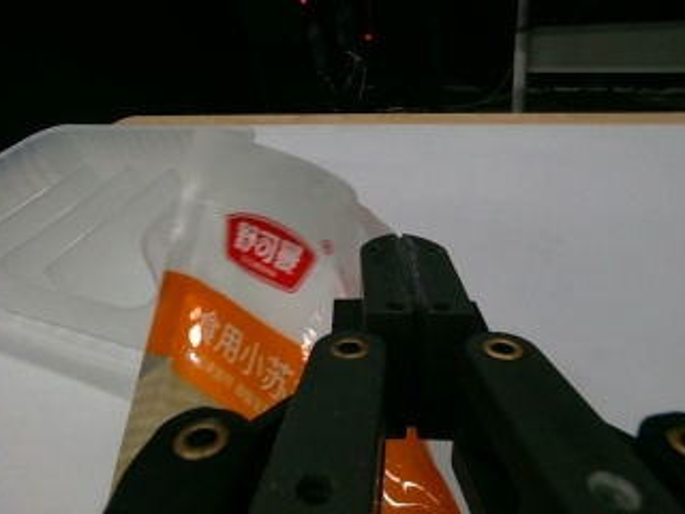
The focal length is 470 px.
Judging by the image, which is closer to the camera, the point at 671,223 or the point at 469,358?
the point at 469,358

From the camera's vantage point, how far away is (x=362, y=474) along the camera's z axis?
50 mm

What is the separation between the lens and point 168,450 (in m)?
0.056

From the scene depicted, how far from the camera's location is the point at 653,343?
23.6 cm

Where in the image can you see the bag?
(251,311)

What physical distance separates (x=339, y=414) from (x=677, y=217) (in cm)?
33.6

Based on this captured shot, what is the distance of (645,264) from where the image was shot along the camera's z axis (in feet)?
0.914

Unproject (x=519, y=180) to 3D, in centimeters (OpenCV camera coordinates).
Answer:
(14.3, -6.2, 37.2)

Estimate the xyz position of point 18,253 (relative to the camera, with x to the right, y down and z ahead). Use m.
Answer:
(-0.219, -0.002, 0.321)

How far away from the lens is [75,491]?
0.242m

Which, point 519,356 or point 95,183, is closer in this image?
point 519,356

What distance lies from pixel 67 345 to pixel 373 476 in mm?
342

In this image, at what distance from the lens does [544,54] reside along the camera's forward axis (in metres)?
1.529

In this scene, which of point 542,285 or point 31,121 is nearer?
point 542,285

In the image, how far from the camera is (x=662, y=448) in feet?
0.176

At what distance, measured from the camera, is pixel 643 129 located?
395 mm

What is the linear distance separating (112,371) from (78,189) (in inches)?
7.22

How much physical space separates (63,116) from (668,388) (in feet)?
4.663
